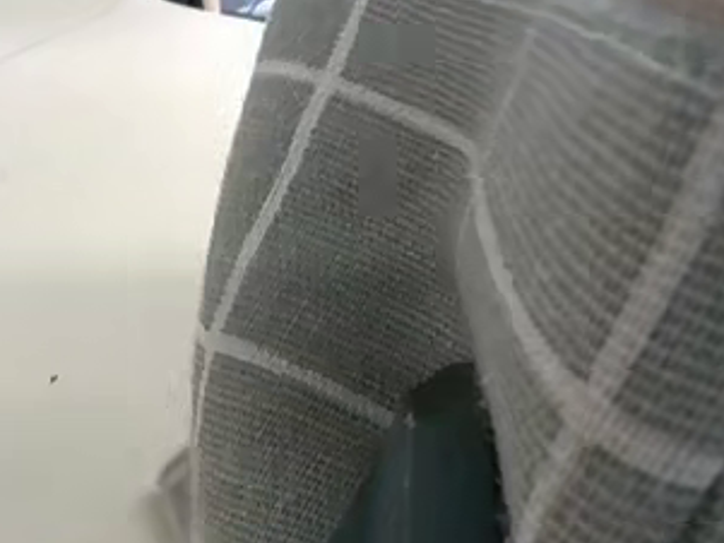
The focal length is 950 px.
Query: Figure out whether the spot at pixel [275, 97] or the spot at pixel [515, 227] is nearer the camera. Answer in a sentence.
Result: The nearer one is the spot at pixel [515, 227].
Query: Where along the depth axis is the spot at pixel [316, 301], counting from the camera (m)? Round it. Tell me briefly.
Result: Maybe 0.11m.
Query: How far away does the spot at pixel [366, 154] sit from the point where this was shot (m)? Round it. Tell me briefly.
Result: 0.10m.
